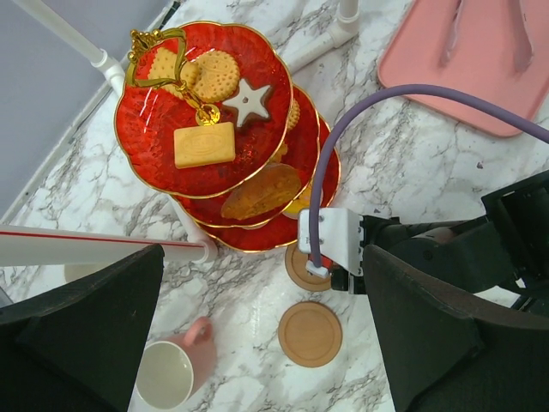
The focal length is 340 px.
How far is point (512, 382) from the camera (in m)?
0.058
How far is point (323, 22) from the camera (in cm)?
53.9
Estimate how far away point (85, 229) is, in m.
0.578
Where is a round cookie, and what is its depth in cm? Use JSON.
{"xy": [216, 85], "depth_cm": 29.8}
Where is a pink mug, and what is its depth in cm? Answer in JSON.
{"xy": [177, 362], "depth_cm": 49.7}
